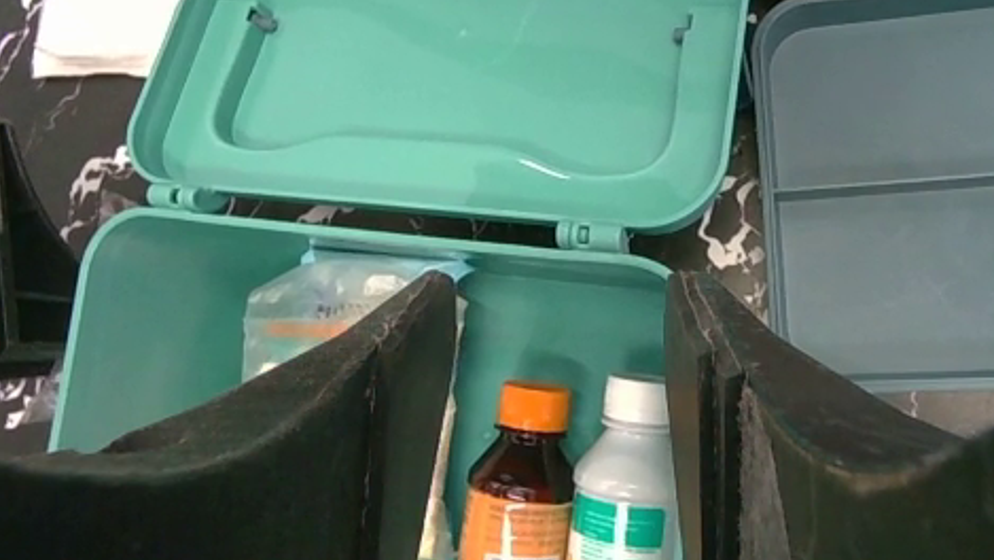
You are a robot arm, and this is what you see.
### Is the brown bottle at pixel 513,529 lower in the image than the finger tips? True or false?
true

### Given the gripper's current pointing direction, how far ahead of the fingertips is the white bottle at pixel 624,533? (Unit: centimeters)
1.4 centimeters

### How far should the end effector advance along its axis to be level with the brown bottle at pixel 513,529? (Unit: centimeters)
2.0 centimeters

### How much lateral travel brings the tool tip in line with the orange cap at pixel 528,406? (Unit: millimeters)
left 20 millimeters

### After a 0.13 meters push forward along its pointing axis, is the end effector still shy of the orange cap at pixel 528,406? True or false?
false

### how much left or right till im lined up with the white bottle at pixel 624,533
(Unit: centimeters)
right 1.6 centimeters

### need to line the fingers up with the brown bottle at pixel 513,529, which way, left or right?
left

